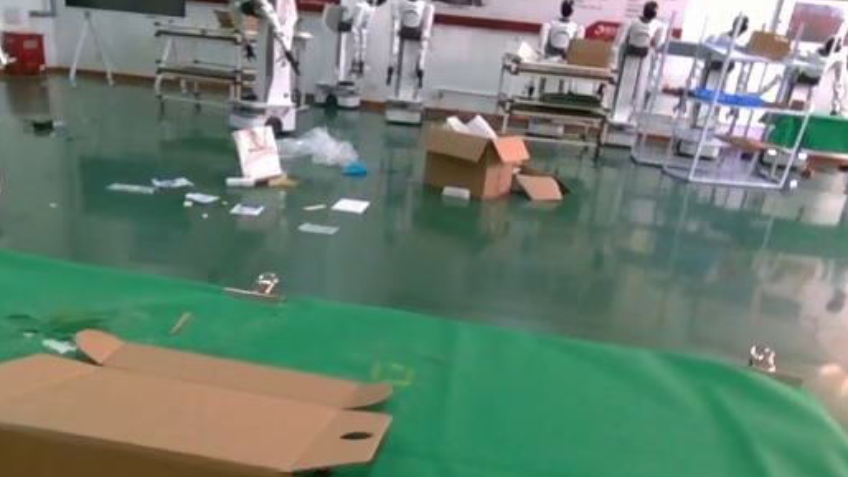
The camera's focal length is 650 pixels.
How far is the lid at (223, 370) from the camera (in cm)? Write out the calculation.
Real size ≈ 29.4 cm
Edges: (78, 344), (383, 400)
Apparent size = √((383 - 78)² + (400 - 344)²) = 310 px
Distance = focal length · real size / apparent size = 650 · 29.4 / 310 = 61.6 cm
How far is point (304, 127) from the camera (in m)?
5.39
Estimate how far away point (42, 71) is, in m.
6.16
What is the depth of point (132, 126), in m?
4.91
